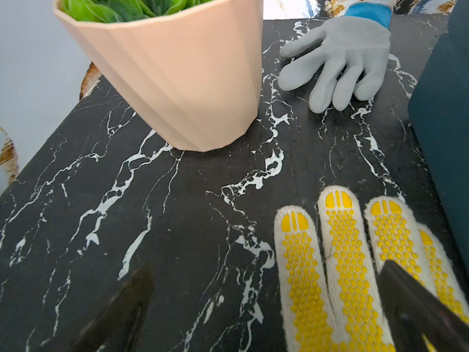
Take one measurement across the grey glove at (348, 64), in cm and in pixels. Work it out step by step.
Real size ≈ 10.4 cm
Opposite edges: (290, 63), (386, 65)
Size in the image = √((386 - 290)² + (65 - 63)²) = 96 px
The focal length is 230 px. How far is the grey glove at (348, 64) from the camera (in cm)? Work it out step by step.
Distance = focal length · real size / size in the image = 230 · 10.4 / 96 = 24.9 cm
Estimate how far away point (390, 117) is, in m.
0.226
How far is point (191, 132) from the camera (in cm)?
18.4
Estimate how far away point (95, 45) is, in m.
0.126
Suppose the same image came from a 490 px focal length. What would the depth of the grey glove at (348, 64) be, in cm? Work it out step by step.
Distance = focal length · real size / size in the image = 490 · 10.4 / 96 = 53.1 cm
